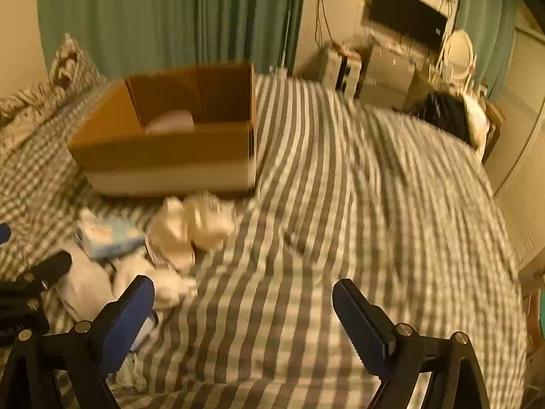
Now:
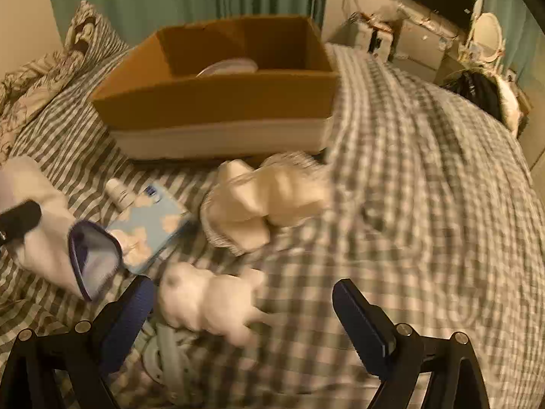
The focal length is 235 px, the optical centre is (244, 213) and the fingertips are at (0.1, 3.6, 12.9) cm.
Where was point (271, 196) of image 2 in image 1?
[190, 227]
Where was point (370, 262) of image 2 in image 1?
[282, 278]
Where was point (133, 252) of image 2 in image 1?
[98, 271]
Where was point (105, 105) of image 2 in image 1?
[78, 152]
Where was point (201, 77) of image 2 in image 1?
[146, 134]
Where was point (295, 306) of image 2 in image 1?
[213, 312]
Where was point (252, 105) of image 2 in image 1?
[186, 154]
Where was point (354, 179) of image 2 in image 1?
[281, 209]
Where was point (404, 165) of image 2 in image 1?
[333, 194]
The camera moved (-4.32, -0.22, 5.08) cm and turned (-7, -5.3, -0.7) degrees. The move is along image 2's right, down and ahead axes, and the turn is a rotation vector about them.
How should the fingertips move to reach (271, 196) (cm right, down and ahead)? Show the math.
In image 1: (190, 227)
Lens distortion: small
With the camera's turn undone = (190, 227) rotated by (7, 5.3, 0.7) degrees = (212, 198)
Disparity in x = 212 − 271 = -59 px
Pixels from centre = 212 − 244 = -32 px
Depth = (focal length × move right − pixels from centre × move ahead) ÷ disparity = (235 × (-4.32) − (-32) × 5.08) ÷ (-59) = (-1015.2 − (-162.56)) ÷ (-59) = -852.64 ÷ (-59) = 14.5 cm
Right of the camera = (x − centre x) × depth ÷ focal length = (271 − 244) × 14.5 ÷ 235 = 1.7 cm
Down from the camera = (y − centre y) × depth ÷ focal length = (196 − 213) × 14.5 ÷ 235 = -1.0 cm
From the fingertips = (right, down, depth) − fingertips = (1.7, -1.0, 14.5) − (0.1, 3.6, 12.9) = (1.6, -4.6, 1.6) cm
Is that point where the fingertips would close? no
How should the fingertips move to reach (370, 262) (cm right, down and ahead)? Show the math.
In image 1: (282, 278)
Lens distortion: too large to triangulate
Depth ≈ 15.7 cm
Right of the camera ≈ 9.6 cm
Down from the camera ≈ 3.7 cm
From the fingertips = (right, down, depth) − fingertips = (9.6, 3.7, 15.7) − (0.1, 3.6, 12.9) = (9.5, 0.1, 2.8) cm
Is that point where the fingertips would close? no
